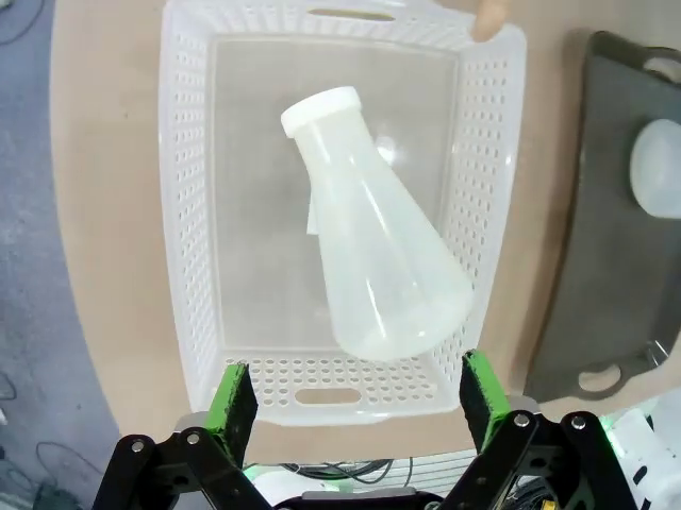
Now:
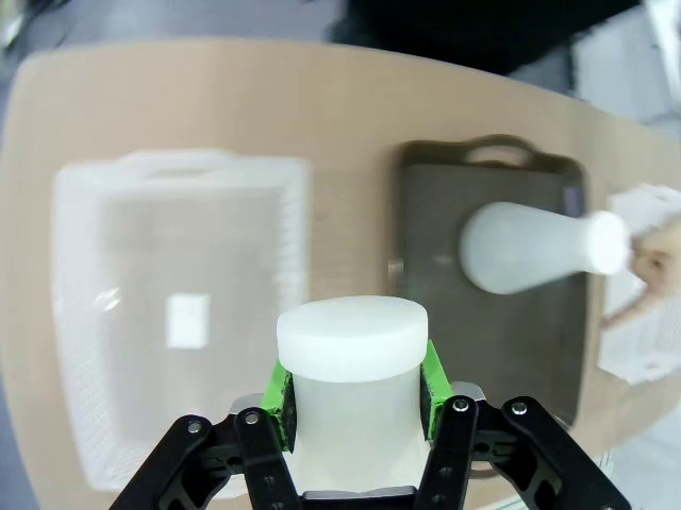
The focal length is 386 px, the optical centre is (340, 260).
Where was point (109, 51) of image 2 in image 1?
out of view
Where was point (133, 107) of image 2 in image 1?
out of view
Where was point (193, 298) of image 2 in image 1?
[340, 178]
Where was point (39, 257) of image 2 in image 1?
[120, 123]
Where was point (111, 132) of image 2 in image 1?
out of view
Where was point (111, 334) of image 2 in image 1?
[224, 219]
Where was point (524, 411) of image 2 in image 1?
on the gripper
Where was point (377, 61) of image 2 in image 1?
out of view
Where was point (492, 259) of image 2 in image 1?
[662, 182]
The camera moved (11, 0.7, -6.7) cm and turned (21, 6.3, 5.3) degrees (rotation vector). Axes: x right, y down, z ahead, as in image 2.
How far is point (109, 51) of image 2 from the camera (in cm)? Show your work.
Same point in image 1: out of view, so can't triangulate
Depth ≈ 32.3 cm
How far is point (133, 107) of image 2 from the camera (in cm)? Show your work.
Same point in image 1: out of view, so can't triangulate
Depth ≈ 33.4 cm
